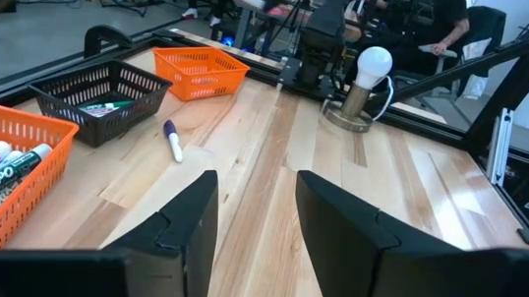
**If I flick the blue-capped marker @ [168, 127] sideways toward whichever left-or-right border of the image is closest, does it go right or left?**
left

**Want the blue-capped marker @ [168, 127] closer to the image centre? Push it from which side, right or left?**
left

